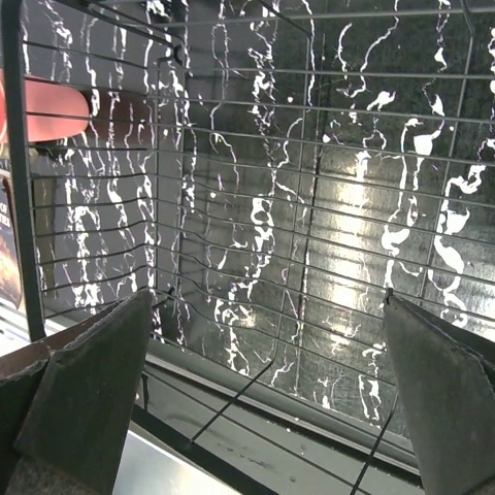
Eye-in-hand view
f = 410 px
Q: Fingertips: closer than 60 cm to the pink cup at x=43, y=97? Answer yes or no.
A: yes
